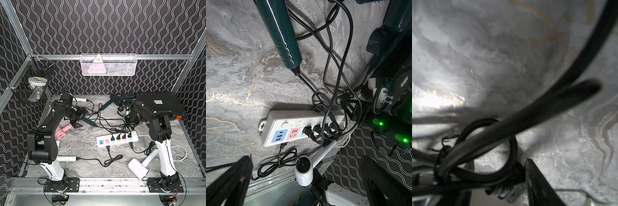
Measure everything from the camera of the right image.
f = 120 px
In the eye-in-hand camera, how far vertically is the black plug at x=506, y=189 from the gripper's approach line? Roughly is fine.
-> 1 cm down
